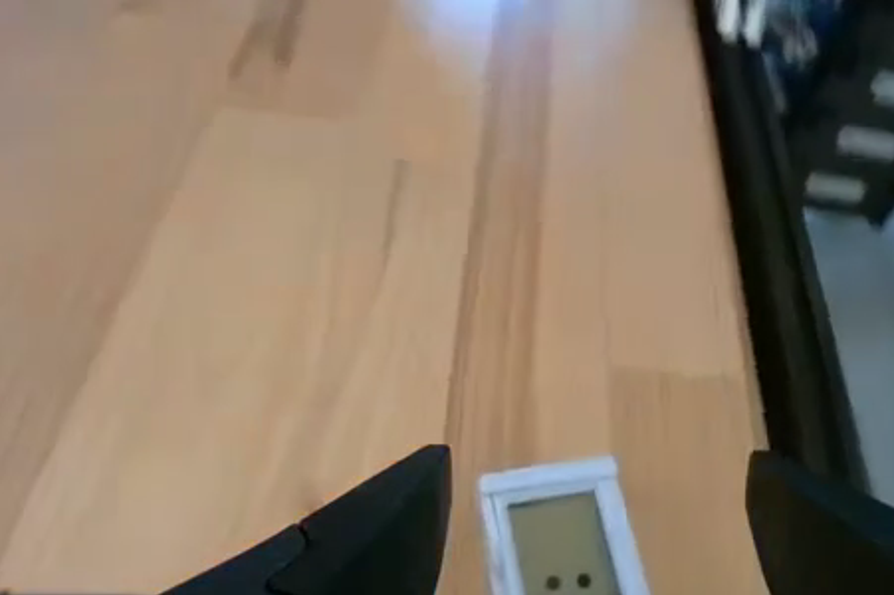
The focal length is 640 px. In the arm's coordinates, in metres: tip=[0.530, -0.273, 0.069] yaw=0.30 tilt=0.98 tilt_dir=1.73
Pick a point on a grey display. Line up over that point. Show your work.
Grey display: pixel (567, 594)
Where the gripper would land: (540, 561)
Error right in the picture ≈ 0.006 m
Error up in the picture ≈ -0.007 m
Picture right, in the arm's axes = (cos(yaw), sin(yaw)) = (cos(0.30), sin(0.30)) = (0.955, 0.296)
Picture up, in the arm's axes = (-sin(yaw), cos(yaw)) = (-0.296, 0.955)
Move = error right × picture right + error up × picture up = 0.006 × (0.955, 0.296) + (-0.007) × (-0.296, 0.955) = (0.008, -0.005) m
Goal = tip + move = (0.530, -0.273) + (0.008, -0.005) = (0.538, -0.278) m
Distance to move = √(0.008² + (-0.005)²) = 0.009 m
Lined up before moving (within 0.02 m)? 0.009 < 0.02, so yes
